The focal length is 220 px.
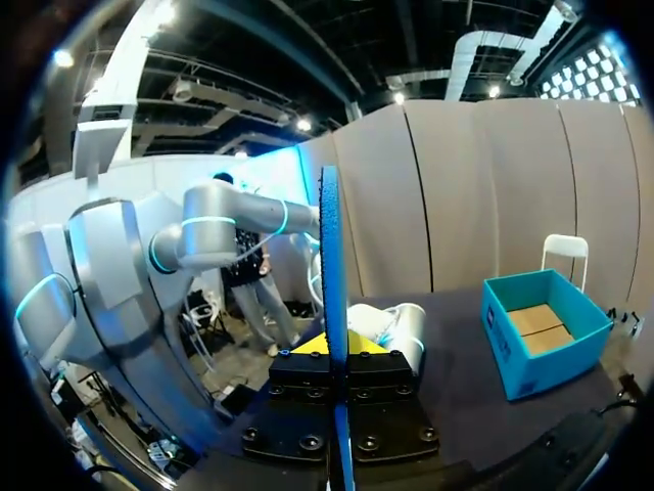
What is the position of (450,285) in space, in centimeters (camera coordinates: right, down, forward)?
(90.5, 28.7, 161.8)

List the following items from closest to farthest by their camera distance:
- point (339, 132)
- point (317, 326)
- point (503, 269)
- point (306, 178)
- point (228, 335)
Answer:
1. point (317, 326)
2. point (503, 269)
3. point (339, 132)
4. point (306, 178)
5. point (228, 335)

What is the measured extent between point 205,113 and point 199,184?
4.05 metres

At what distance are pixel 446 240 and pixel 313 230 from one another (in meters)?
1.23

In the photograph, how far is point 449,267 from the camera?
1579 millimetres

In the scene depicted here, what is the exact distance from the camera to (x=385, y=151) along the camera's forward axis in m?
1.54

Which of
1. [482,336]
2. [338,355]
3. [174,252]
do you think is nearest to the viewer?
[338,355]

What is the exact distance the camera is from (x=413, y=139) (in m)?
1.35

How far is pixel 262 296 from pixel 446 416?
160.7cm

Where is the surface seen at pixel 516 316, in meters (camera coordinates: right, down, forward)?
(0.586, 0.218, 0.520)

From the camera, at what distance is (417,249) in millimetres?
1610

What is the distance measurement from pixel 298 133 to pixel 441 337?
5.02 metres

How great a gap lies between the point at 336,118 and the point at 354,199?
370.8 cm

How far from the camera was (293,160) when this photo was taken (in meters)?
1.91

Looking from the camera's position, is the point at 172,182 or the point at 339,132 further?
the point at 172,182

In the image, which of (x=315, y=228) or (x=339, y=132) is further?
(x=339, y=132)

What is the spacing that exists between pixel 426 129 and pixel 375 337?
1505mm

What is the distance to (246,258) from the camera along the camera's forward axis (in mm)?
1590

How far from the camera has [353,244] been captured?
6.914 feet

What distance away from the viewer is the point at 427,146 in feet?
4.45

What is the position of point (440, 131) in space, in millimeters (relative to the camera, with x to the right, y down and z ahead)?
(745, -899, 1309)

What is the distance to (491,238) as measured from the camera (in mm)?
1482

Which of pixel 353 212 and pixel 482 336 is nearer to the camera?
pixel 482 336
